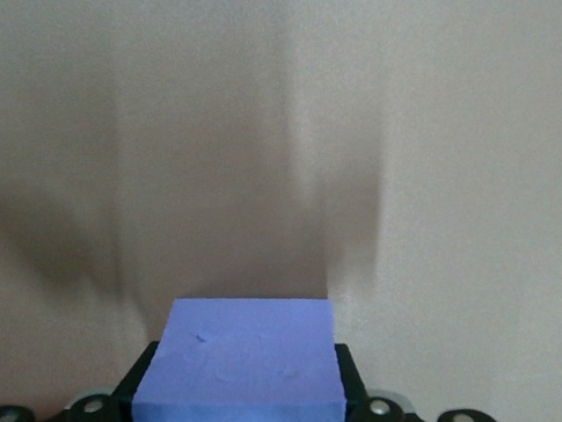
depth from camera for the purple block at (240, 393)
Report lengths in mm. 120
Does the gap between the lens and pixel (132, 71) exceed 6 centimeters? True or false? True
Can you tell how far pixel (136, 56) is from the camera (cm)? 15
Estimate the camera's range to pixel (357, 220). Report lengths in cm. 17
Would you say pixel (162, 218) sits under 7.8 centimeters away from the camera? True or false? False
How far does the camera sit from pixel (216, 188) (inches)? 6
